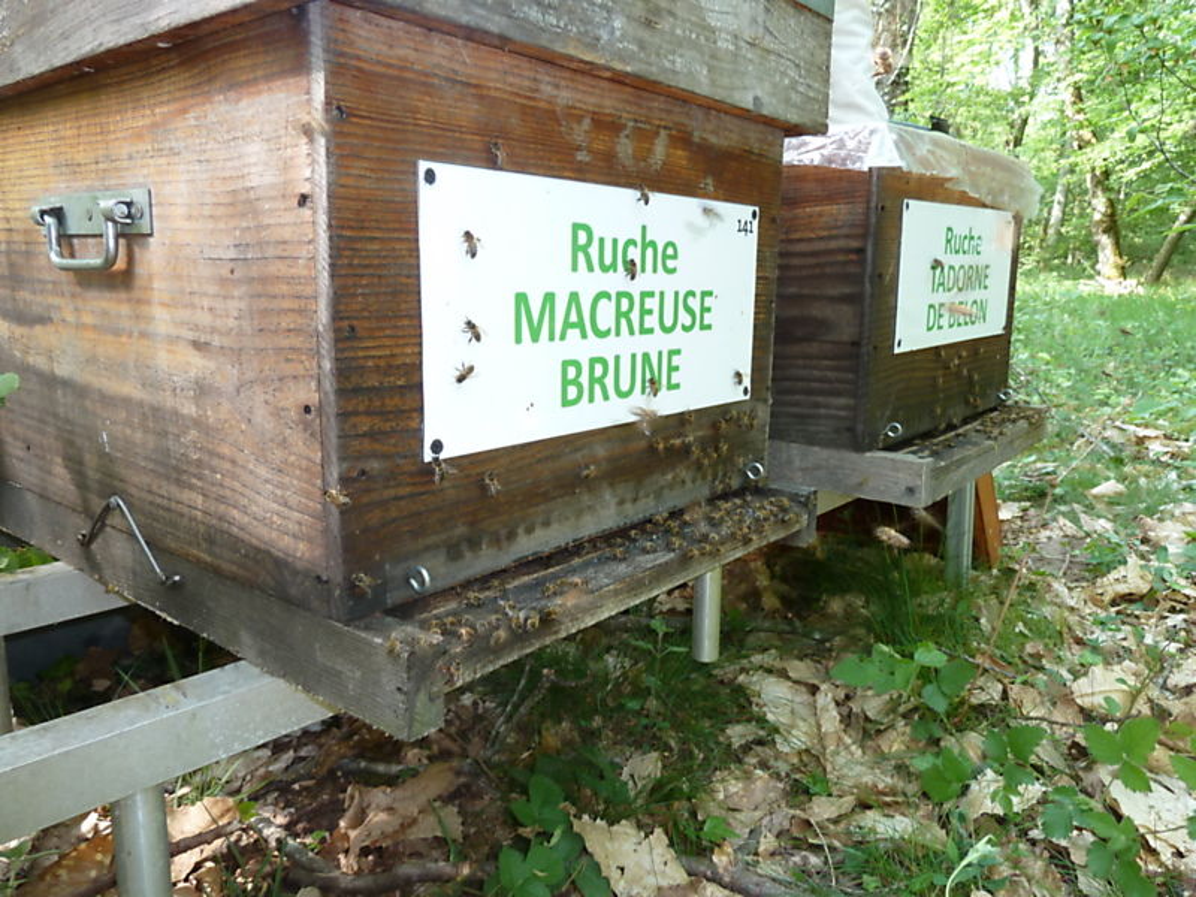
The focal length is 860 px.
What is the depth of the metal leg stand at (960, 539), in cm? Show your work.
Endpoints: (963, 485), (960, 585)
Real size ≈ 14.3 cm
Size in the image = √((963 - 960)² + (585 - 485)²) = 100 px
Depth = focal length × real size / size in the image = 860 × 14.3 / 100 = 123.0 cm
